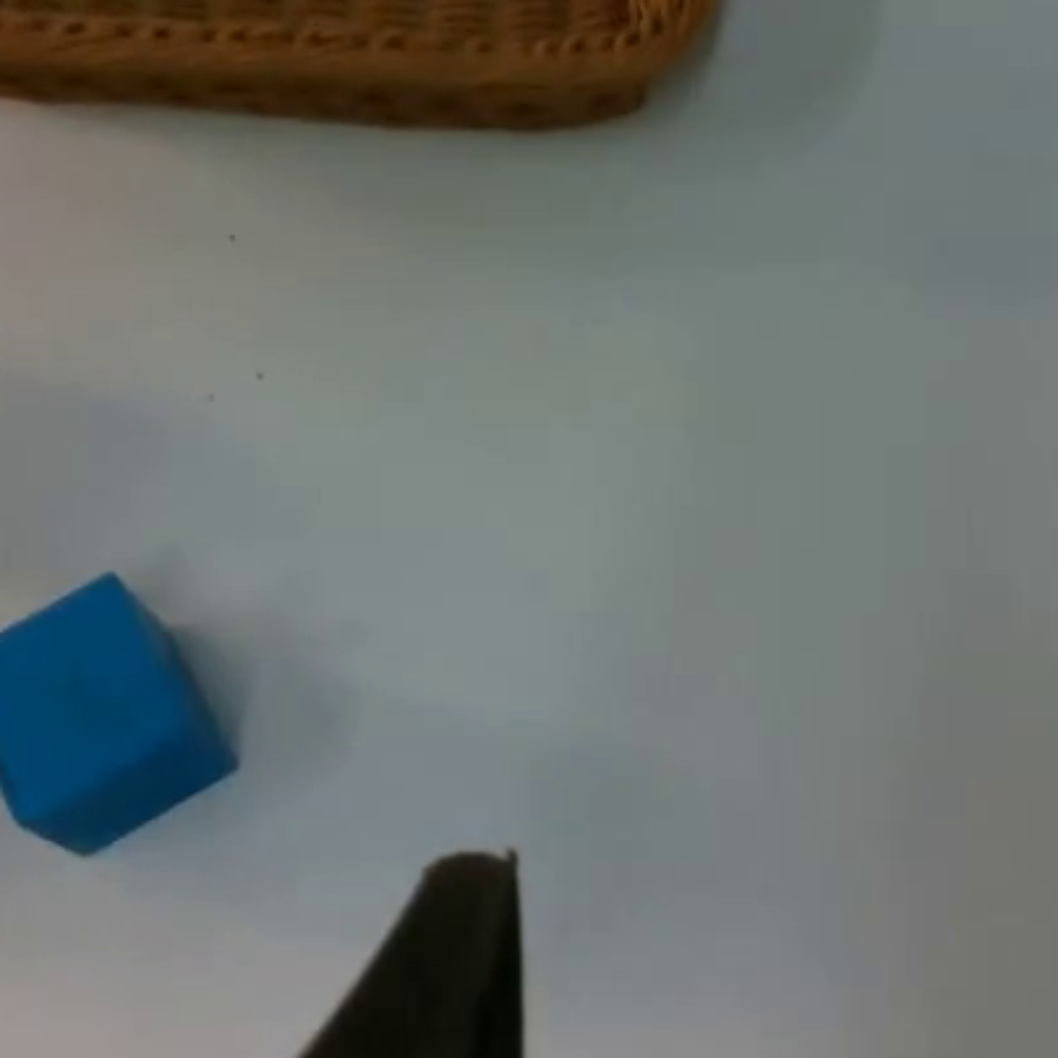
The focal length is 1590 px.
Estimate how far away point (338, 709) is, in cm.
46.0
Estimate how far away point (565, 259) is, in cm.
50.9
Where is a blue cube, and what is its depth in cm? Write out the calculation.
Pixel: (100, 735)
Edge pixels: (31, 618), (144, 821)
Size in pixels = sqrt((144 - 31)^2 + (821 - 618)^2) = 232 px
Physical size: about 6.5 cm
Distance from the camera = focal length * physical size / size in pixels = 1590 * 6.5 / 232 = 44.5 cm
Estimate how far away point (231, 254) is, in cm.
51.8
